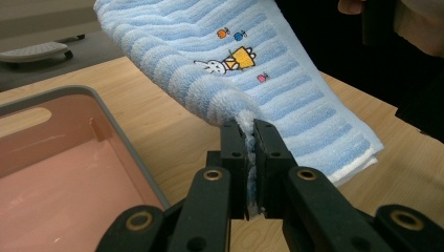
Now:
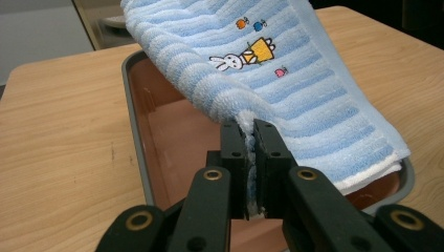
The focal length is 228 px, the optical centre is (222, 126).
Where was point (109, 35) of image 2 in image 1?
[4, 72]
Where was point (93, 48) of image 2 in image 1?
out of view
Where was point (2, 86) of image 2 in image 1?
out of view
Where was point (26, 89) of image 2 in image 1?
out of view
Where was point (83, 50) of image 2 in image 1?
out of view
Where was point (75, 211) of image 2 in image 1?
out of view
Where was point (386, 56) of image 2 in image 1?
hidden
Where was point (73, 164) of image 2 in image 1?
out of view
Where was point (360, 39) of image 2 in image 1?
hidden
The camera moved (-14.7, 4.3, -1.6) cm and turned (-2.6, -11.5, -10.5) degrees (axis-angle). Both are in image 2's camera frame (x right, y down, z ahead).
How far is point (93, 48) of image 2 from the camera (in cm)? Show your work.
Same point in image 1: out of view, so can't triangulate
Depth ≈ 128.7 cm
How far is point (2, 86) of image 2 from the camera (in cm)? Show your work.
Same point in image 1: out of view, so can't triangulate
Depth ≈ 117.4 cm
